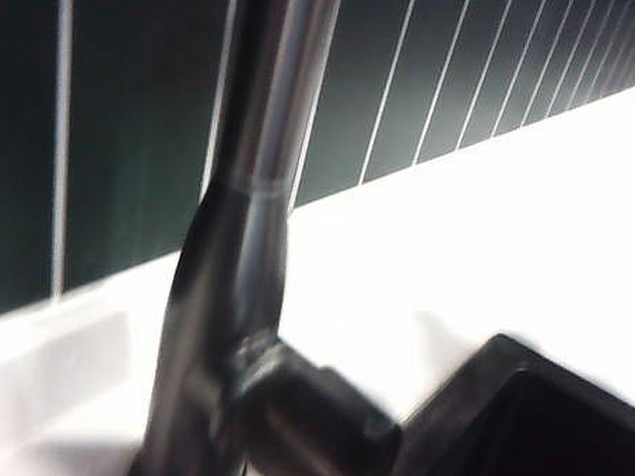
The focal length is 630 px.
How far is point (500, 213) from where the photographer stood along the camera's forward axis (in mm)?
607

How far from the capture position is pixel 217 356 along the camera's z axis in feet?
0.68

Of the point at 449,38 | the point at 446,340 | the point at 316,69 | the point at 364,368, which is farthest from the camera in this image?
the point at 449,38

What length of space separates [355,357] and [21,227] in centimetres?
20.4

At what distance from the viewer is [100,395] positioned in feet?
0.93

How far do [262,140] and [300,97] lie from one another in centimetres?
1.6

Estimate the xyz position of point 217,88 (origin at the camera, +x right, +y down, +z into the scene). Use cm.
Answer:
(-4.3, -6.4, 27.5)

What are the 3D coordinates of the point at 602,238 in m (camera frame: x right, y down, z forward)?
(0.270, 0.001, 0.609)

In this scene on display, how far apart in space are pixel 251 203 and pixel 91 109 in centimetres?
8.0

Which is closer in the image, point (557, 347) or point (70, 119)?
point (70, 119)

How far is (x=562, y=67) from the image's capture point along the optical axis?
679 mm

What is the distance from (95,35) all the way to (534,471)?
35.3 cm

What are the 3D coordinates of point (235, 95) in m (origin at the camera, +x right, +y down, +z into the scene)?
(-0.023, -0.040, 0.181)

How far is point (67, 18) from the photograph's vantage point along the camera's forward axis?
8.09 inches

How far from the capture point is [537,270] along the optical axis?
52.0 centimetres

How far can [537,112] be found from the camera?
0.68 m

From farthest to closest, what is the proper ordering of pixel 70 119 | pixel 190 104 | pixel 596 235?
pixel 596 235, pixel 190 104, pixel 70 119

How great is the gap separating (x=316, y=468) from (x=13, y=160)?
0.14 m

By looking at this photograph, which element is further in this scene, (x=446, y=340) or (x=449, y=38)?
(x=449, y=38)

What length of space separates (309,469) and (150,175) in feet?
0.47

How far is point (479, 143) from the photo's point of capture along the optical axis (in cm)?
58.7

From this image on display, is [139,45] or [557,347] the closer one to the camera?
[139,45]

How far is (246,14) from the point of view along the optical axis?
0.17 m
